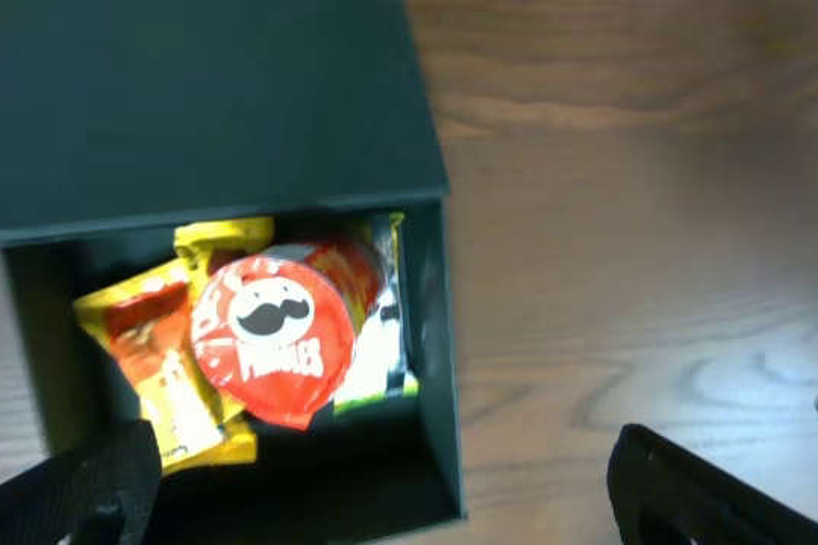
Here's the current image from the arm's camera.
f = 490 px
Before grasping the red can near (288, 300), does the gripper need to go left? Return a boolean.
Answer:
true
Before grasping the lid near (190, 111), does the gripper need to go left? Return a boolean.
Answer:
true
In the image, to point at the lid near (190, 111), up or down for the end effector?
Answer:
It has to go up to point at the lid near (190, 111).
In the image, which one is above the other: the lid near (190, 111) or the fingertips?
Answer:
The lid near (190, 111) appears above the fingertips in the image.
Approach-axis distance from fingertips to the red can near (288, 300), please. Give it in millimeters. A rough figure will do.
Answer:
Around 103mm to go.
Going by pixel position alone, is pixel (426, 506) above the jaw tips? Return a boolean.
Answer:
False.
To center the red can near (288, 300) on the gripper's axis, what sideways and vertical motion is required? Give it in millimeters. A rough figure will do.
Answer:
To line the gripper up with the red can near (288, 300) in its own frame, it should move 37mm left and 25mm down.
